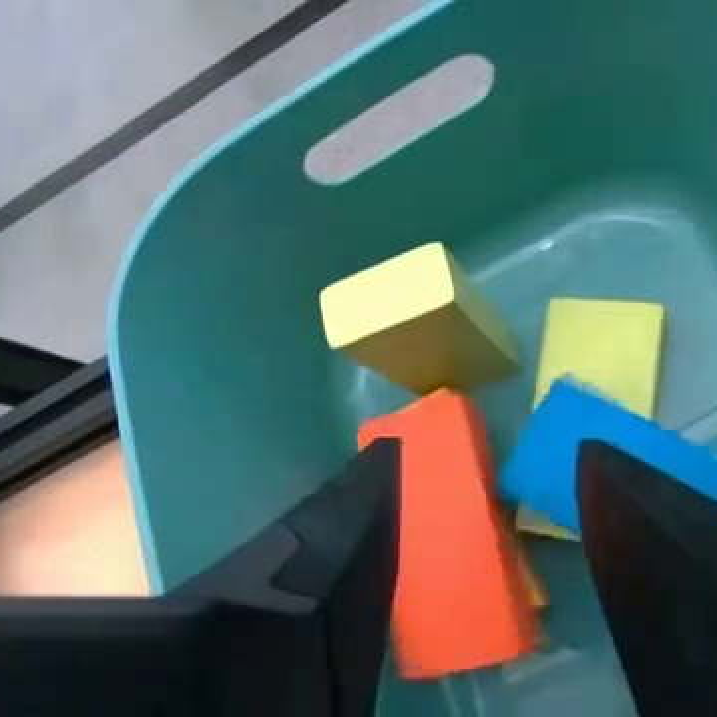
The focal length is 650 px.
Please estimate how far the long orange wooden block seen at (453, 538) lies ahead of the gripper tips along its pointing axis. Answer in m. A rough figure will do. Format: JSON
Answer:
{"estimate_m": 0.03}
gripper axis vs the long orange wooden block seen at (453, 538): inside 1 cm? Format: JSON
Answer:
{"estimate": false}
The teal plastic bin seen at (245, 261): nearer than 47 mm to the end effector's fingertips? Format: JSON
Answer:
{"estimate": false}
